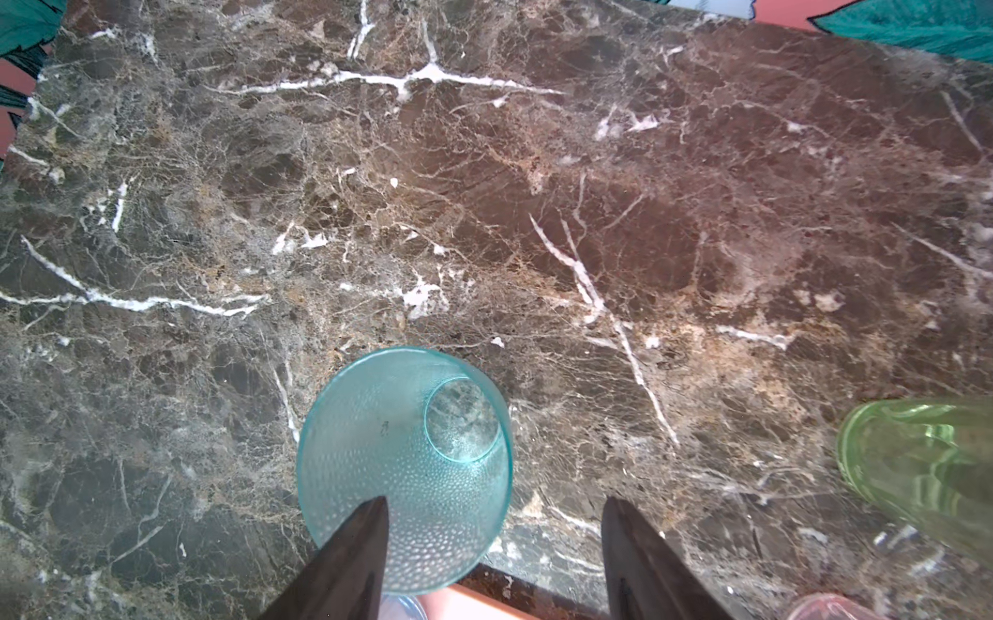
Query: Fingertip proximity: the dimpled teal-grey tumbler seen at column 432, row 444 or the short pale-green tumbler seen at column 891, row 431?
Result: the dimpled teal-grey tumbler
